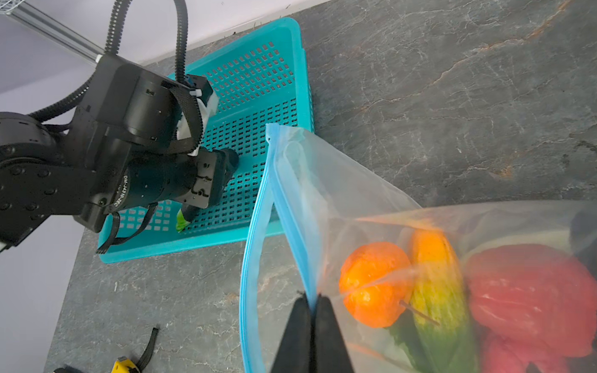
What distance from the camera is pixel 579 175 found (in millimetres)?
266

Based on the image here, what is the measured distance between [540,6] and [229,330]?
0.555 meters

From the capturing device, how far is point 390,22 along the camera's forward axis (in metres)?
0.399

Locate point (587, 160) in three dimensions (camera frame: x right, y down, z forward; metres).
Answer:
(0.280, -0.024, 0.264)

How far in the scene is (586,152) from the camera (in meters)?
0.266

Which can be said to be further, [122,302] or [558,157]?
[122,302]

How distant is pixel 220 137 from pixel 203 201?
0.198 metres

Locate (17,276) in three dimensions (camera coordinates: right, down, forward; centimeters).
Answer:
(-55.7, 16.3, 62.0)

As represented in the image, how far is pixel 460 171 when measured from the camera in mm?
318

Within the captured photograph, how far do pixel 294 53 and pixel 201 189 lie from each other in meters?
0.192

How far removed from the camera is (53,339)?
626mm

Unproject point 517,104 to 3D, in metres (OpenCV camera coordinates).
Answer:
(0.245, -0.086, 0.301)

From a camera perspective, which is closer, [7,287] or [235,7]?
[235,7]

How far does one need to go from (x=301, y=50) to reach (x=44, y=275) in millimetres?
705

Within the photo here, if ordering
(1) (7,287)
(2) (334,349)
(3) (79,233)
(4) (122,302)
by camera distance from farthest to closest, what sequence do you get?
(3) (79,233)
(1) (7,287)
(4) (122,302)
(2) (334,349)

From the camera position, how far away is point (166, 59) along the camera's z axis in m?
0.685

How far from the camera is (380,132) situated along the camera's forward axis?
0.373 m

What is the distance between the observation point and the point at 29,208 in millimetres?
204

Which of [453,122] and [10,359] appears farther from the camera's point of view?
[10,359]

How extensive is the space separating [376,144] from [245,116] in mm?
243

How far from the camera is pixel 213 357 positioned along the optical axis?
0.431 meters

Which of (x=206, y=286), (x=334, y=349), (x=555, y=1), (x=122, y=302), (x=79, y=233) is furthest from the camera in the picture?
(x=79, y=233)

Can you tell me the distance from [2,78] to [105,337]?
527mm
